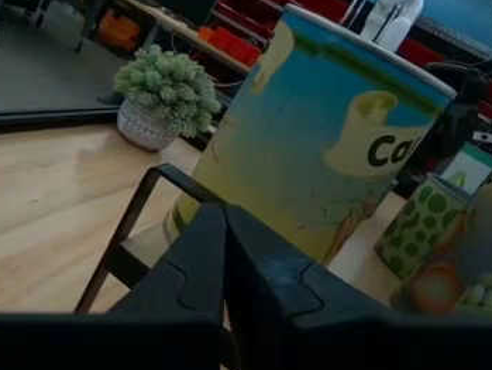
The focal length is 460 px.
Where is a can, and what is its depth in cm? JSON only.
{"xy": [336, 109], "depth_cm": 14.3}
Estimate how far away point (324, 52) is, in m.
0.142
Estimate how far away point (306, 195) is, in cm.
15.1
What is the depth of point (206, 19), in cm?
388.9
